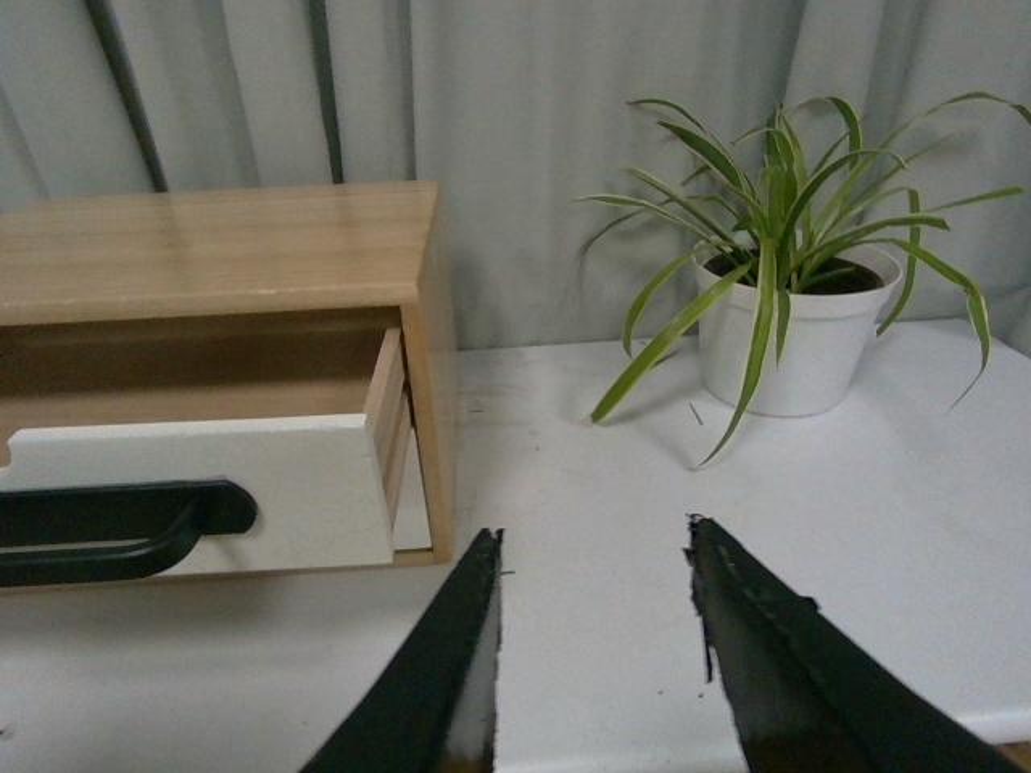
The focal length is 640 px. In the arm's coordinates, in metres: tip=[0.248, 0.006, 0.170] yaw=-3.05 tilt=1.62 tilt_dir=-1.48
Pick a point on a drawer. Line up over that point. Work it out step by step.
Drawer: pixel (308, 485)
Where the gripper would land: below the picture
Error right in the picture: about -0.094 m
Error up in the picture: about 0.134 m
Picture right, in the arm's axes = (cos(yaw), sin(yaw)) = (cos(-3.05), sin(-3.05)) = (-0.996, -0.091)
Picture up, in the arm's axes = (-sin(yaw), cos(yaw)) = (0.091, -0.996)
Move = error right * picture right + error up * picture up = -0.094 * (-0.996, -0.091) + 0.134 * (0.091, -0.996) = (0.106, -0.125) m
Goal = tip + move = (0.248, 0.006) + (0.106, -0.125) = (0.354, -0.119) m
Length of the move = sqrt(0.106^2 + (-0.125)^2) = 0.164 m
Already lined up (within 0.02 m)? 0.164 >= 0.02, so no
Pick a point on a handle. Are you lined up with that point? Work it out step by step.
Handle: pixel (131, 522)
Where the gripper would land: below the picture
Error right in the picture: about -0.168 m
Error up in the picture: about 0.128 m
Picture right, in the arm's axes = (cos(yaw), sin(yaw)) = (cos(-3.05), sin(-3.05)) = (-0.996, -0.091)
Picture up, in the arm's axes = (-sin(yaw), cos(yaw)) = (0.091, -0.996)
Move = error right * picture right + error up * picture up = -0.168 * (-0.996, -0.091) + 0.128 * (0.091, -0.996) = (0.179, -0.112) m
Goal = tip + move = (0.248, 0.006) + (0.179, -0.112) = (0.427, -0.106) m
Length of the move = sqrt(0.179^2 + (-0.112)^2) = 0.211 m
Lined up (within 0.02 m)? 0.211 >= 0.02, so no
